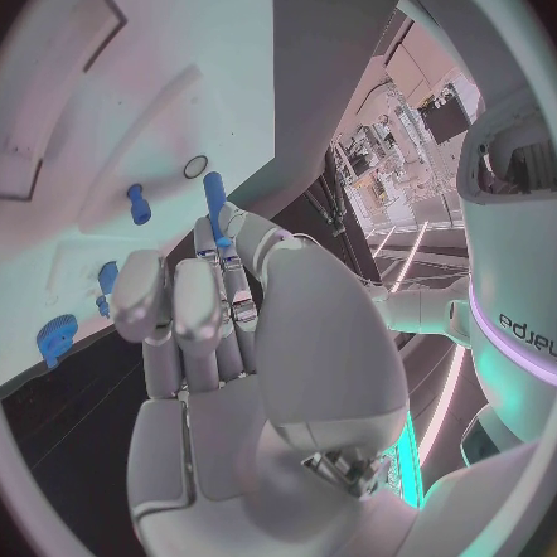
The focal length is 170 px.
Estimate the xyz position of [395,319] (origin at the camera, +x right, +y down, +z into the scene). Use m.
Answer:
(0.302, 0.087, 0.378)

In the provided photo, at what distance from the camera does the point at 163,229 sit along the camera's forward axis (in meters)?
0.154

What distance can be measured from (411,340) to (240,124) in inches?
156.96

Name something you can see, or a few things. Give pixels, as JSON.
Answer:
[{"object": "blue peg", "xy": [216, 204]}]

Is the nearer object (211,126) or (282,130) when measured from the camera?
(211,126)

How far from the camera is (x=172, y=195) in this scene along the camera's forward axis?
122 mm

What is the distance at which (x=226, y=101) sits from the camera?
0.086m

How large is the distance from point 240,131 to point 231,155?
24mm

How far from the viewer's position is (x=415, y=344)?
2670mm

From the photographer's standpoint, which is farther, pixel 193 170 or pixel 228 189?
pixel 228 189

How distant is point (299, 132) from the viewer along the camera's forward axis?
19.1cm

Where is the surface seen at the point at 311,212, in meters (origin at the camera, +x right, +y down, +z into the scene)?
(0.130, -0.206, 0.636)

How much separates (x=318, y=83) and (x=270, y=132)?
0.213 ft

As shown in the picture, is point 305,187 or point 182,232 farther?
point 305,187

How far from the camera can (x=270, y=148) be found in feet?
0.592

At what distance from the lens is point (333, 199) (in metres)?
0.632

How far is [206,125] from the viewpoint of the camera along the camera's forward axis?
92 mm

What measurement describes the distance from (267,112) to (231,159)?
0.051 meters
